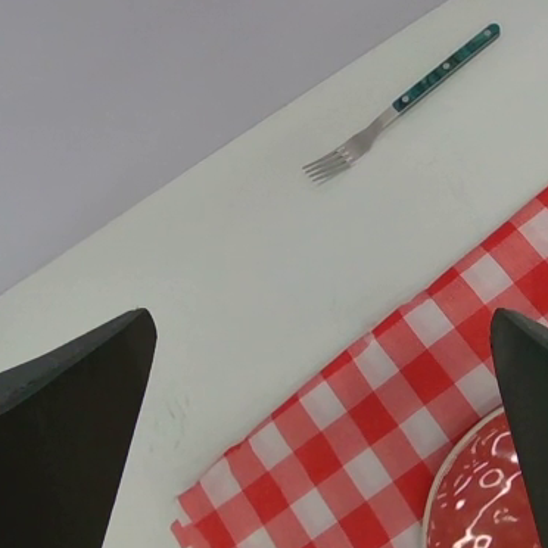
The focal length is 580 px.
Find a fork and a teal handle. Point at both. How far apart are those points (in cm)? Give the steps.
Fork: at (338, 161), depth ≈ 54.5 cm
Teal handle: at (491, 33), depth ≈ 51.5 cm
Difference across the image ≈ 17.6 cm
Depth difference = 54.5 − 51.5 = 3.0 cm
Distance = √(difference across the image² + depth difference²) = √(17.6² + 3.0²) = 17.9 cm
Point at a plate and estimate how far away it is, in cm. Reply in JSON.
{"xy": [480, 536], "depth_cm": 41.0}
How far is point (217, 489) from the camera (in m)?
0.493
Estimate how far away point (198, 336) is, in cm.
55.5
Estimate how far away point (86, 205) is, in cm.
59.8
